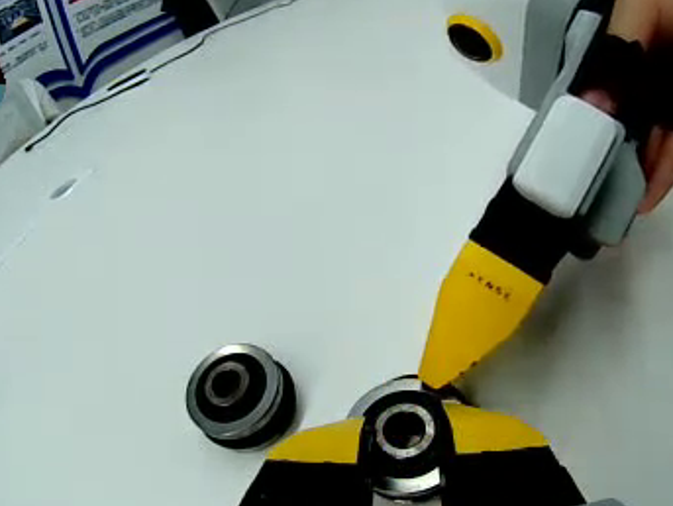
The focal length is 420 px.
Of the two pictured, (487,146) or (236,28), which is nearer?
(487,146)

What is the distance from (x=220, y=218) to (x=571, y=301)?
22.1 cm

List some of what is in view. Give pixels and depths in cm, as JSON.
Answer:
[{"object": "wheel", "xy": [403, 432], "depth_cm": 12.6}]

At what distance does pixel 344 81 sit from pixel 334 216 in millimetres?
240

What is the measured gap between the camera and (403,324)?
0.177 metres

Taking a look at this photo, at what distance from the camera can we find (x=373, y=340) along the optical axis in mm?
174

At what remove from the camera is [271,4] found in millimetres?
1235

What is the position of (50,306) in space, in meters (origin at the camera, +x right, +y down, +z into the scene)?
(-0.219, 0.044, 0.258)

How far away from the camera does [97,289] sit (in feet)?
0.845

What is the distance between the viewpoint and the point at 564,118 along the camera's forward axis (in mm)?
99

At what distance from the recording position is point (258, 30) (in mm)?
847

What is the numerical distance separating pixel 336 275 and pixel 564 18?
155 millimetres

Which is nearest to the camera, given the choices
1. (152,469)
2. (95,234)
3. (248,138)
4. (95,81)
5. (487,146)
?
(152,469)

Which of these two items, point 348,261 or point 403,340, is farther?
point 348,261

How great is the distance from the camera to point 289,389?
0.158 m

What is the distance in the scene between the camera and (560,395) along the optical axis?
13.1 cm

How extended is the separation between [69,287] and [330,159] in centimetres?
22.4

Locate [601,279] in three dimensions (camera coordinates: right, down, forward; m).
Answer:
(0.118, 0.014, 0.159)
